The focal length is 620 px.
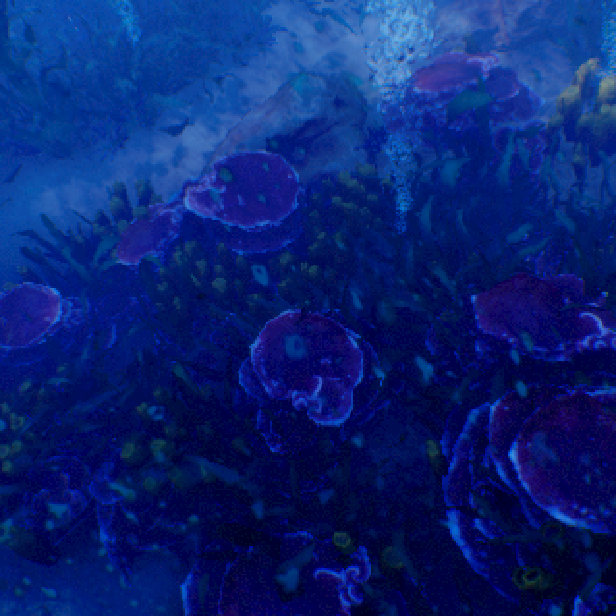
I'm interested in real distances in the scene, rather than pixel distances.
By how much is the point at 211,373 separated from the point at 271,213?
1.86 meters

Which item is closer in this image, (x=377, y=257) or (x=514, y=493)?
(x=514, y=493)

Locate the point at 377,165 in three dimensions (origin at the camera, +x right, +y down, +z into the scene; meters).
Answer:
(0.87, -1.79, 7.66)

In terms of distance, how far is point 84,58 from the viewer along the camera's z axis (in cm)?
856

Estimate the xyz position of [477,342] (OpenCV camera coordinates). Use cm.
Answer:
(127, 25, 463)

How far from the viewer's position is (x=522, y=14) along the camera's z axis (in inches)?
305

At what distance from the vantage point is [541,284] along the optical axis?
15.3 ft

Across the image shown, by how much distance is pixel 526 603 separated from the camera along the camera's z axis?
3635 millimetres

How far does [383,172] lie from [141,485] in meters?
4.56

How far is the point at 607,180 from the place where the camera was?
629 cm

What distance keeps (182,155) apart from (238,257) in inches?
99.9

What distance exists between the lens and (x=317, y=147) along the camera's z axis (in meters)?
7.74

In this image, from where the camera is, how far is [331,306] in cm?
591

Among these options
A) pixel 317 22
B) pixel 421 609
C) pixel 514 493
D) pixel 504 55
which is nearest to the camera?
pixel 514 493

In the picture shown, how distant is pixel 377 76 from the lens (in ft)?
29.3

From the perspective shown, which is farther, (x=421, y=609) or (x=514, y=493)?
(x=421, y=609)

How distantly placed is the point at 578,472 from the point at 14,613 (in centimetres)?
434

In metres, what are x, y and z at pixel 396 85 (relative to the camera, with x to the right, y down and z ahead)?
(1.15, -2.88, 7.92)

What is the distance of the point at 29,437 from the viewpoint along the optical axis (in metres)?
5.38

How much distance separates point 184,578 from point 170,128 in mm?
5894

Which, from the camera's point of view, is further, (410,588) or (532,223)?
(532,223)

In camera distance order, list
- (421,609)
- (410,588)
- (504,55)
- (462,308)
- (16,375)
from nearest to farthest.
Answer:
(421,609) < (410,588) < (462,308) < (16,375) < (504,55)

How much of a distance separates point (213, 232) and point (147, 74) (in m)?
2.81
